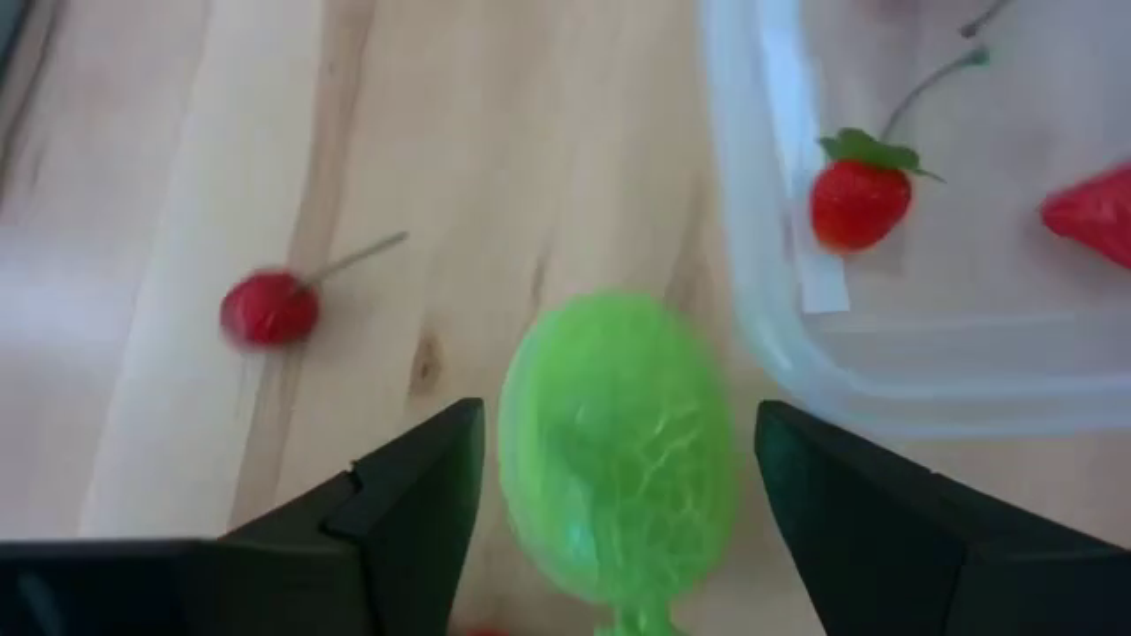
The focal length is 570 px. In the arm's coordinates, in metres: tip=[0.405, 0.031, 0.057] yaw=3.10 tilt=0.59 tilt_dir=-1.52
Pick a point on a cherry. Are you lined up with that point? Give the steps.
Cherry: pixel (269, 308)
Where the gripper would land: (619, 435)
Gap right in the picture ≈ -0.092 m
Gap up in the picture ≈ 0.033 m
Picture right, in the arm's axes = (cos(yaw), sin(yaw)) = (cos(3.10), sin(3.10)) = (-0.999, 0.042)
Picture up, in the arm's axes = (-sin(yaw), cos(yaw)) = (-0.042, -0.999)
Move = gap right × picture right + gap up × picture up = -0.092 × (-0.999, 0.042) + 0.033 × (-0.042, -0.999) = (0.091, -0.037) m
New position = tip + move = (0.405, 0.031) + (0.091, -0.037) = (0.496, -0.006) m
Distance to move = √(0.091² + (-0.037)²) = 0.098 m
Lined up (within 0.02 m)? 0.098 ≥ 0.02, so no
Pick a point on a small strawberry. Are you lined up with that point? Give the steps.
Small strawberry: pixel (857, 191)
Where the gripper would land: (619, 435)
Gap right in the picture ≈ 0.061 m
Gap up in the picture ≈ 0.059 m
Picture right, in the arm's axes = (cos(yaw), sin(yaw)) = (cos(3.10), sin(3.10)) = (-0.999, 0.042)
Picture up, in the arm's axes = (-sin(yaw), cos(yaw)) = (-0.042, -0.999)
Move = gap right × picture right + gap up × picture up = 0.061 × (-0.999, 0.042) + 0.059 × (-0.042, -0.999) = (-0.063, -0.056) m
New position = tip + move = (0.405, 0.031) + (-0.063, -0.056) = (0.342, -0.025) m
Distance to move = √((-0.063)² + (-0.056)²) = 0.084 m
Lined up (within 0.02 m)? 0.084 ≥ 0.02, so no
